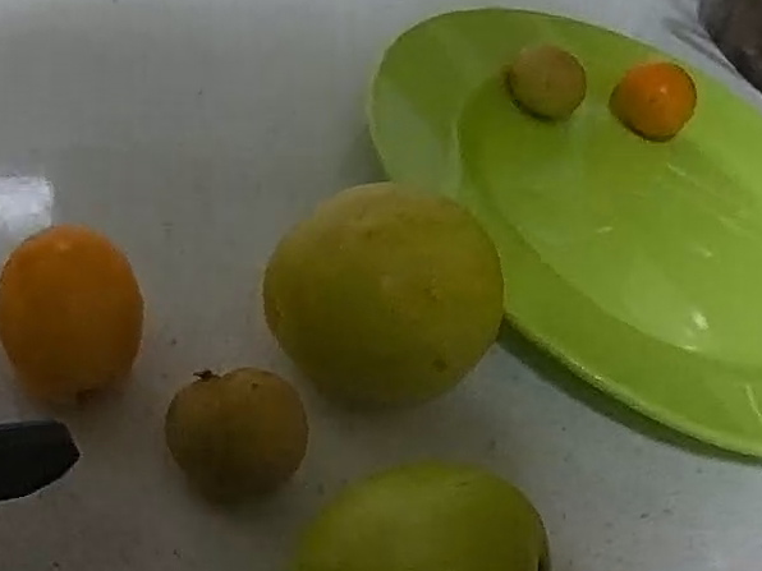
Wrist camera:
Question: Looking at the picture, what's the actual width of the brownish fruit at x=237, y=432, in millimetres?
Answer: 28

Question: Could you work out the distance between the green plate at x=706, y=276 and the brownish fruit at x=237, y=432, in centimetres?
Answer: 18.0

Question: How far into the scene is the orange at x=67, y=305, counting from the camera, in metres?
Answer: 0.143

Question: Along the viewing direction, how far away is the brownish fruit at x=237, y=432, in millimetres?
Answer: 146

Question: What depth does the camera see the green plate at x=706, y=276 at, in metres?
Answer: 0.260

